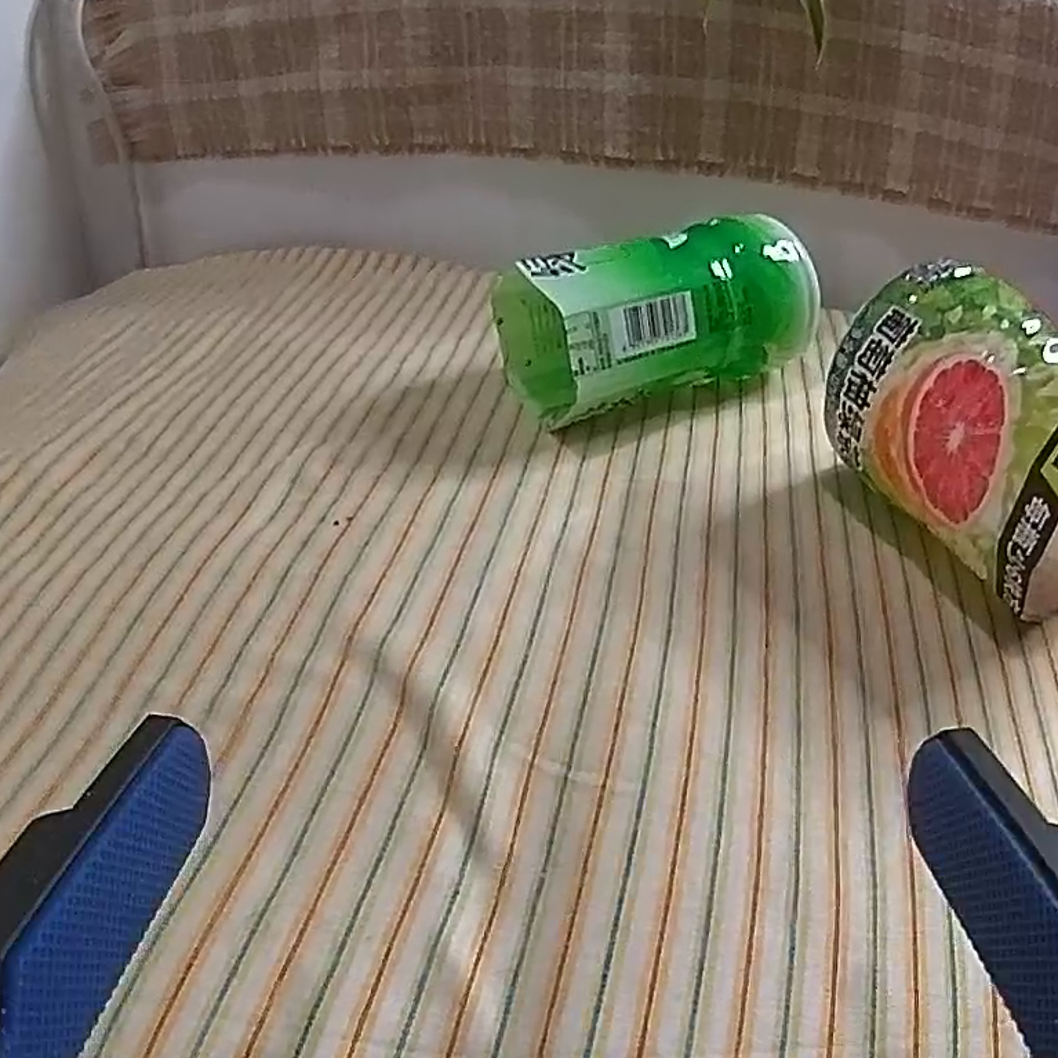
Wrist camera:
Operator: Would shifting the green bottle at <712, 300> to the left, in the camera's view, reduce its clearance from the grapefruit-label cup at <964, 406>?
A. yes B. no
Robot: B. no
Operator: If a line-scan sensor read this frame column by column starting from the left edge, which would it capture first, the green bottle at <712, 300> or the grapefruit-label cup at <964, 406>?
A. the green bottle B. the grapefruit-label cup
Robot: A. the green bottle
